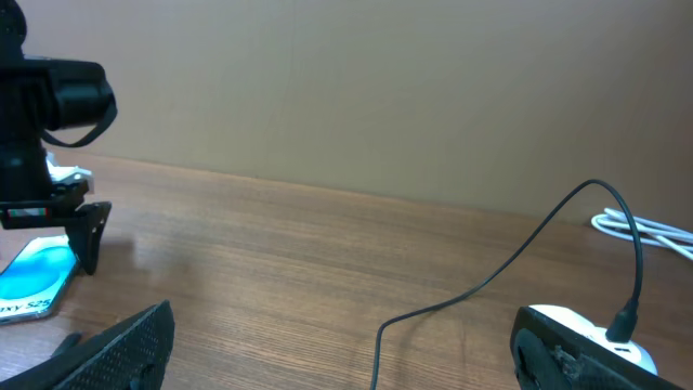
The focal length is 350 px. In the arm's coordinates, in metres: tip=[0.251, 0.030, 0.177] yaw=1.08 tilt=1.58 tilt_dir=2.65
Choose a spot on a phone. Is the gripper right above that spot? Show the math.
Phone: at (37, 275)
Where the gripper would land: below the picture
Offset right in the picture: about -0.314 m
Offset up in the picture: about 0.228 m
Picture right, in the arm's axes = (cos(yaw), sin(yaw)) = (cos(1.08), sin(1.08)) = (0.471, 0.882)
Picture up, in the arm's axes = (-sin(yaw), cos(yaw)) = (-0.882, 0.471)
Move = offset right * picture right + offset up * picture up = -0.314 * (0.471, 0.882) + 0.228 * (-0.882, 0.471) = (-0.349, -0.170) m
Target = tip + move = (0.251, 0.030) + (-0.349, -0.170) = (-0.098, -0.140) m
Length of the move = sqrt((-0.349)^2 + (-0.170)^2) = 0.388 m
Lined up (within 0.02 m)? 0.388 >= 0.02, so no
